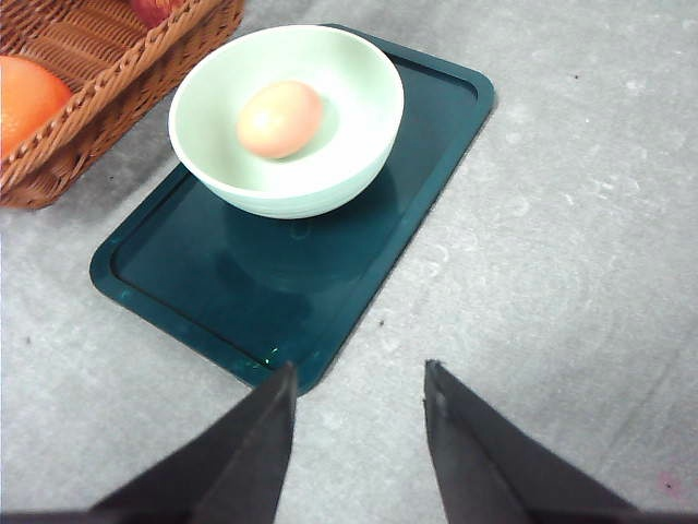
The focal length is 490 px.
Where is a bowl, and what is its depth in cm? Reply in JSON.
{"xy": [354, 79], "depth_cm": 31.6}
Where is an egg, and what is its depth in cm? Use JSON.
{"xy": [279, 119], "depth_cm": 30.2}
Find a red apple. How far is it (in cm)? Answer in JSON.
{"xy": [154, 15], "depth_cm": 36.1}
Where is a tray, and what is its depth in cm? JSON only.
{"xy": [257, 292], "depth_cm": 29.2}
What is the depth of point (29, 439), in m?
0.260
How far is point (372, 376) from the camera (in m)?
0.267
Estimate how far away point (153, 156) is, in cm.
35.1
